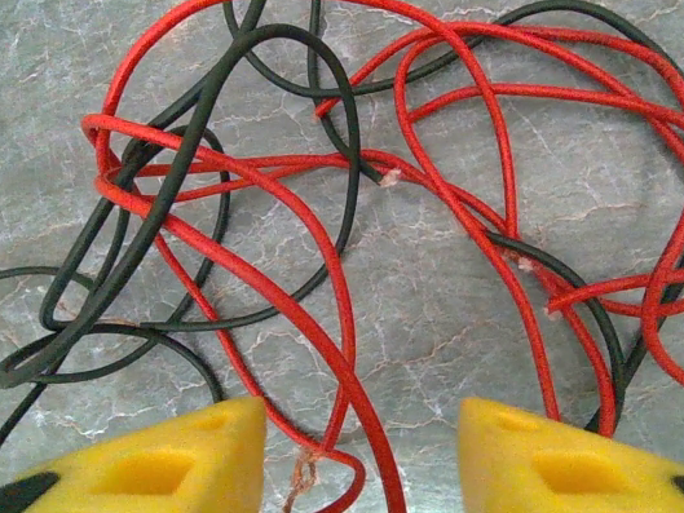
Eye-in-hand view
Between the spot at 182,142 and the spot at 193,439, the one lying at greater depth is the spot at 182,142.
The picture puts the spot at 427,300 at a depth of 16 centimeters.
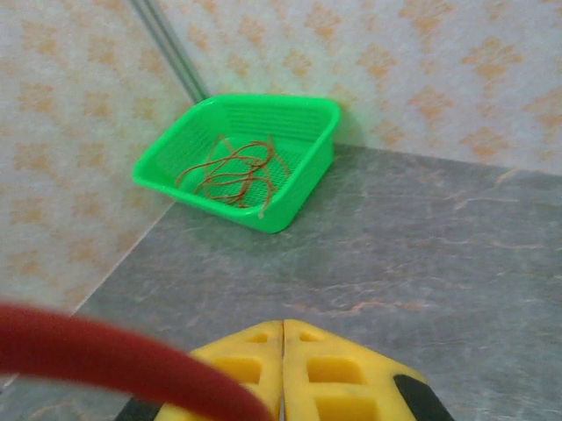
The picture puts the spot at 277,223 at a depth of 52 centimeters.
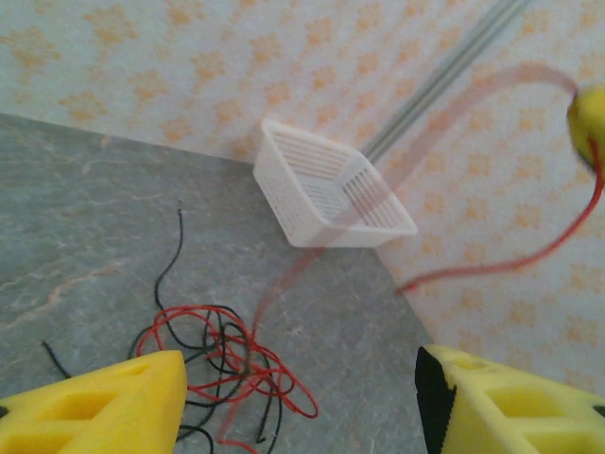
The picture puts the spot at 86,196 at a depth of 47 centimeters.
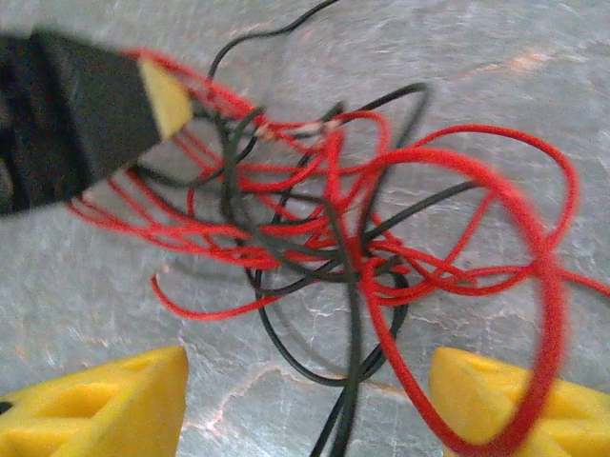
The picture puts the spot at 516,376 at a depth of 7 centimeters.
